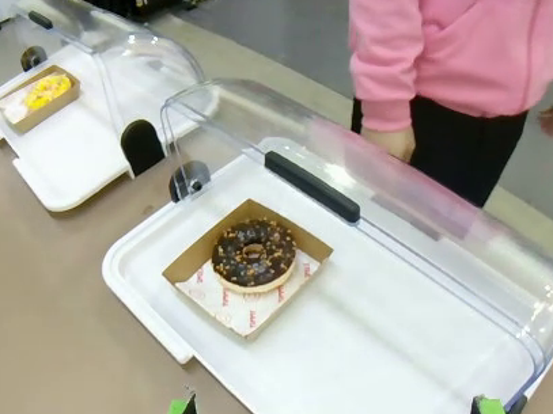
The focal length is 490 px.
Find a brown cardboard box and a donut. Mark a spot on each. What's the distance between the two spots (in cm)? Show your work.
Brown cardboard box: pixel (192, 259), depth ≈ 53.8 cm
Donut: pixel (256, 253), depth ≈ 53.6 cm
Difference in the image plane ≈ 7.4 cm
Depth difference = 53.8 − 53.6 = 0.2 cm
Distance = √(difference in the image plane² + depth difference²) = √(7.4² + 0.2²) = 7.4 cm
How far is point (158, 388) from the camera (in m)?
0.476
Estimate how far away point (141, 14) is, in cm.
257.1
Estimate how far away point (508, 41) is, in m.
0.544
